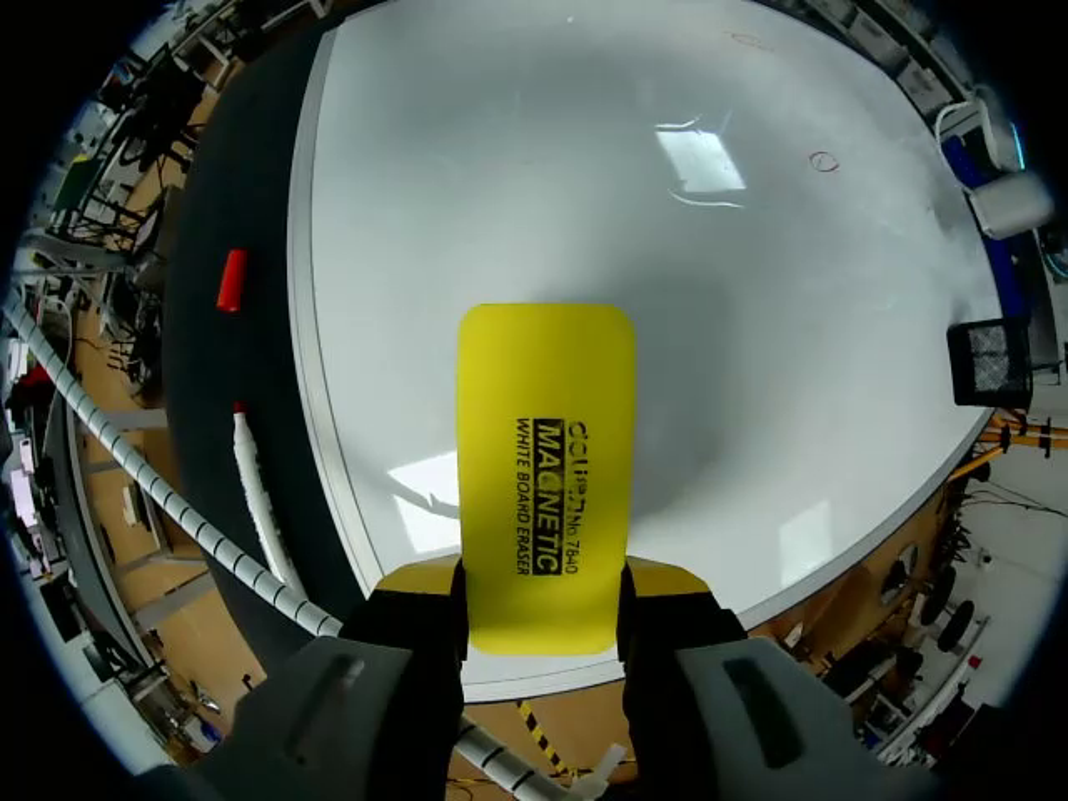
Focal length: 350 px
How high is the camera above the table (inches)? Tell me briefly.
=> The lens's height over the table is 5.8 inches.
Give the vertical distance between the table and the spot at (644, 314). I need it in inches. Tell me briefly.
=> Relative to the table, the height of the spot at (644, 314) is 0.0 inches.
